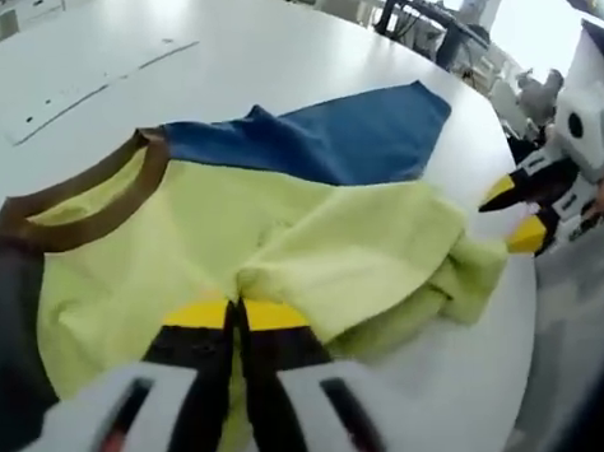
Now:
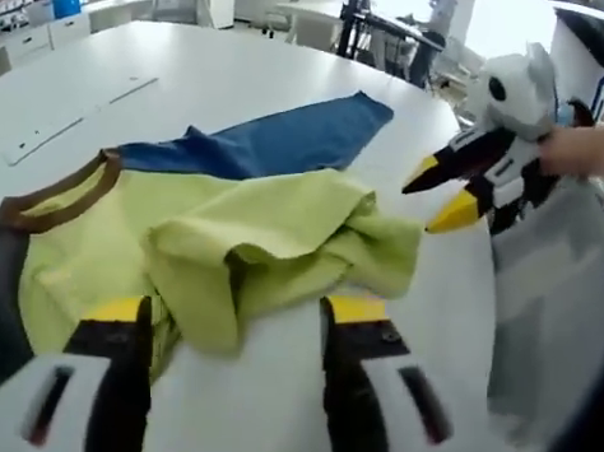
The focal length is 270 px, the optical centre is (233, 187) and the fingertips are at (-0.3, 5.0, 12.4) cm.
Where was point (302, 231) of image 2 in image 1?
[412, 260]
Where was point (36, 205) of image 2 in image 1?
[51, 208]
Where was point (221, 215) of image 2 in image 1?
[325, 237]
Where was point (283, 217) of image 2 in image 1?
[391, 241]
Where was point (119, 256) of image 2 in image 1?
[173, 288]
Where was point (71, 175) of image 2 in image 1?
[99, 164]
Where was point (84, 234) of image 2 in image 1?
[122, 256]
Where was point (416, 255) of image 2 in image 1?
[496, 284]
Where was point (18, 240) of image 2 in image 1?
[28, 259]
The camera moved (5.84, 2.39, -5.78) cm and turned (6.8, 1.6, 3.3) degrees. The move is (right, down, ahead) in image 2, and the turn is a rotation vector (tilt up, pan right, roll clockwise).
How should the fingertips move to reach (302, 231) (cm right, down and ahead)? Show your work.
Same point in image 1: (412, 260)
Lens distortion: too large to triangulate
Estimated depth: about 19.5 cm
Right of the camera: about 5.2 cm
Down from the camera: about 3.3 cm
Offset = (right, down, depth) - fingertips = (5.2, 3.3, 19.5) - (-0.3, 5.0, 12.4) = (5.5, -1.7, 7.1) cm
Would the fingertips close on that exact spot? no
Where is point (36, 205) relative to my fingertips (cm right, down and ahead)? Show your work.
Same point in image 1: (51, 208)
Lens distortion: significant, but it mostly cancels in the depth
Without the rotation = (51, 208) rotated by (-6.8, -1.6, -3.3) degrees = (39, 253)
Parallax in y = 253 - 205 = 48 px
Pixels from centre = 253 - 187 = 66 px
Depth = (focal length * move down - pixels from centre * move ahead) / parallax = (270 * 2.39 - 66 * (-5.78)) / 48 = (645.3 - (-381.48)) / 48 = 1026.78 / 48 = 21.4 cm
Right of the camera: about -19.5 cm
Down from the camera: about 1.8 cm
Offset = (right, down, depth) - fingertips = (-19.5, 1.8, 21.4) - (-0.3, 5.0, 12.4) = (-19.2, -3.2, 9.0) cm
Would the fingertips close on that exact spot? no
